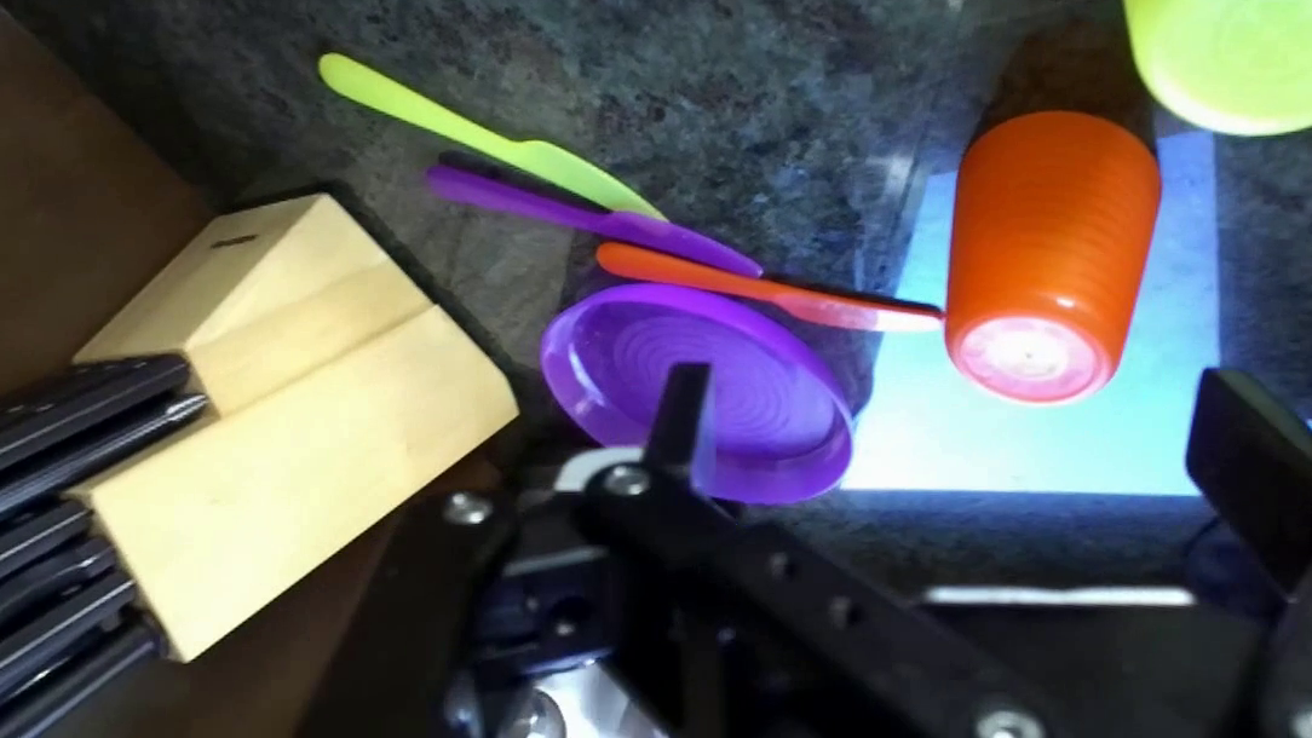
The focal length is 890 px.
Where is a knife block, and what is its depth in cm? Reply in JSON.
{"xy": [352, 385], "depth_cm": 48.6}
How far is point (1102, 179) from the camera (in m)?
0.295
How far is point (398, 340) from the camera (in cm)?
51.4
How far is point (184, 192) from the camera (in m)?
0.534
